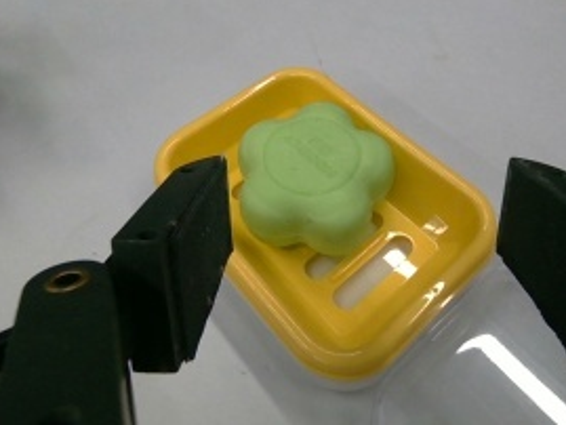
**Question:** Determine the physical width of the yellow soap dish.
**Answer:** 3.7 inches

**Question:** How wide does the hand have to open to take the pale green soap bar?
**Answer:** 2.3 inches

